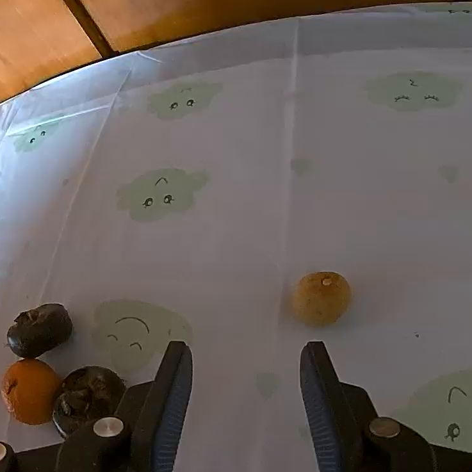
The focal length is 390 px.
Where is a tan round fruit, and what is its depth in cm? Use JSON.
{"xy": [323, 296], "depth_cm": 17.8}
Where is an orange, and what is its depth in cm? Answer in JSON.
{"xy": [31, 385], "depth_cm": 18.5}
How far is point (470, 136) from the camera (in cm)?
21.4
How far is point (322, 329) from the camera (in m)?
0.190
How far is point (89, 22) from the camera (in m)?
0.361
